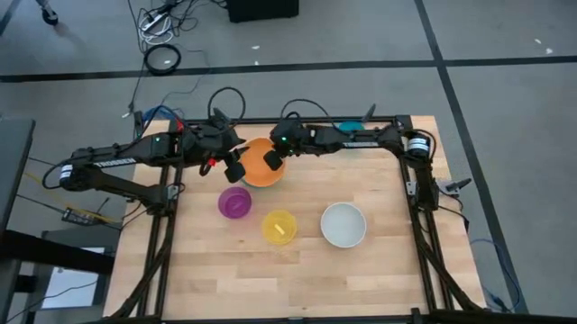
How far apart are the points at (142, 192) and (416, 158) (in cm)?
78.3
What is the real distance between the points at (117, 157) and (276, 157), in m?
0.439
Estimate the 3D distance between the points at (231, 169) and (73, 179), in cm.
36.3
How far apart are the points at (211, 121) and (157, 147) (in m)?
0.175
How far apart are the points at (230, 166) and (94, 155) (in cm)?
30.8
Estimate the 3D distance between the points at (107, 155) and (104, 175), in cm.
15.6
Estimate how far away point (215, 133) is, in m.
0.658
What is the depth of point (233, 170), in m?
0.743
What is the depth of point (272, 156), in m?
0.908
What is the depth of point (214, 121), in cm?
77.1
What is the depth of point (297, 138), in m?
0.823
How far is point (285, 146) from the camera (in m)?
0.916
